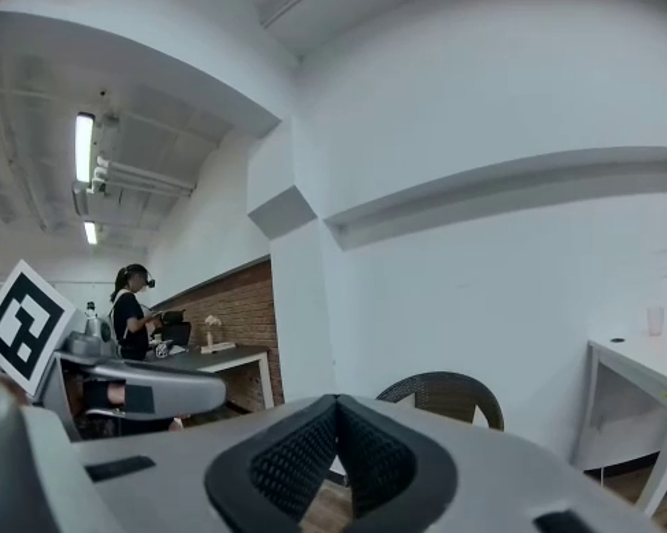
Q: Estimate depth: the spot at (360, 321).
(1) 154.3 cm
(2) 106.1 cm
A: (2) 106.1 cm
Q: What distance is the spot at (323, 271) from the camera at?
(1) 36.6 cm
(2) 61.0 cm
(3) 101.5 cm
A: (3) 101.5 cm
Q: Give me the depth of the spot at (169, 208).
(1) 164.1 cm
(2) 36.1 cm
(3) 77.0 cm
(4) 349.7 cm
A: (4) 349.7 cm
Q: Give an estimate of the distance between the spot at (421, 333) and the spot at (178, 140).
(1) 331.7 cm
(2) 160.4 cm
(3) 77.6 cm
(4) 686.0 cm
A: (1) 331.7 cm
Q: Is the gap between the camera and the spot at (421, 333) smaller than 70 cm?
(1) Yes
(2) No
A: (2) No
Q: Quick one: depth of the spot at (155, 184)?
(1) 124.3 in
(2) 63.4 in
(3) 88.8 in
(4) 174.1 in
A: (3) 88.8 in
